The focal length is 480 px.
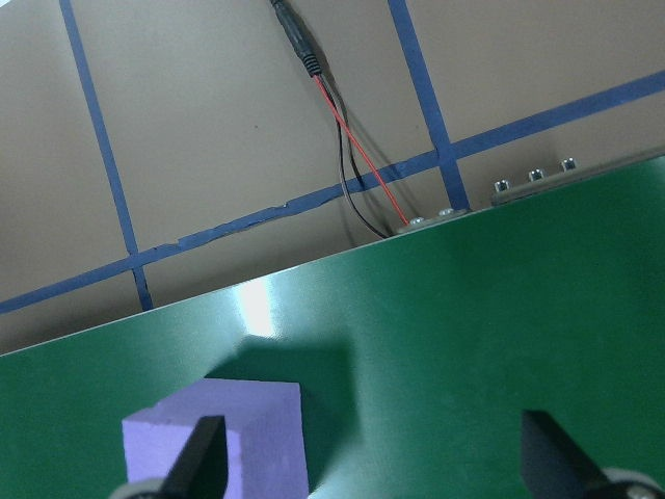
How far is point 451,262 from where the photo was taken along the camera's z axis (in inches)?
8.56

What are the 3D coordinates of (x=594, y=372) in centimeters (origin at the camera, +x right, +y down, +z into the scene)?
(10.8, 5.2, 20.1)

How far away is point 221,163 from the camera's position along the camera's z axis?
331 mm

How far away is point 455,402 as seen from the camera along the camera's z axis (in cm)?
22.0

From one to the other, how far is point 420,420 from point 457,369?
0.031m

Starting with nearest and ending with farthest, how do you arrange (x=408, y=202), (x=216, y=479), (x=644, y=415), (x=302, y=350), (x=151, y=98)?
1. (x=216, y=479)
2. (x=644, y=415)
3. (x=302, y=350)
4. (x=408, y=202)
5. (x=151, y=98)

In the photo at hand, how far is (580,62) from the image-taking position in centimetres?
25.8

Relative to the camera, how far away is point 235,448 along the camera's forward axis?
191mm

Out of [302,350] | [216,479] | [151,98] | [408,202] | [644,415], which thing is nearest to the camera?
[216,479]

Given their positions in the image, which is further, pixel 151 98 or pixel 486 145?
pixel 151 98

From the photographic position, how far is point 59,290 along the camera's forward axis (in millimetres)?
383

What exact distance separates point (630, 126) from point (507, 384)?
0.501ft

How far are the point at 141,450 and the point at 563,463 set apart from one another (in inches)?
6.97

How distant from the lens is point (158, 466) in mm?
212

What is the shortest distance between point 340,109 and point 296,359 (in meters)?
0.157

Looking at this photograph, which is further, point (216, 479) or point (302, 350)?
point (302, 350)

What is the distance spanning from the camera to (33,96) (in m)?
0.384

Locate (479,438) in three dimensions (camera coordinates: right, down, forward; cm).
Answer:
(6.4, 8.5, 21.7)

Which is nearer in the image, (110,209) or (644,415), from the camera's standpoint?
(644,415)

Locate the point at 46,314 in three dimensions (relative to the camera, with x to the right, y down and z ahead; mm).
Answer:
(-236, 53, 389)

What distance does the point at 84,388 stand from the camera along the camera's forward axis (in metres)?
0.286

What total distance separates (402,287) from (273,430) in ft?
0.287

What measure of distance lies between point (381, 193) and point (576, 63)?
12.7cm
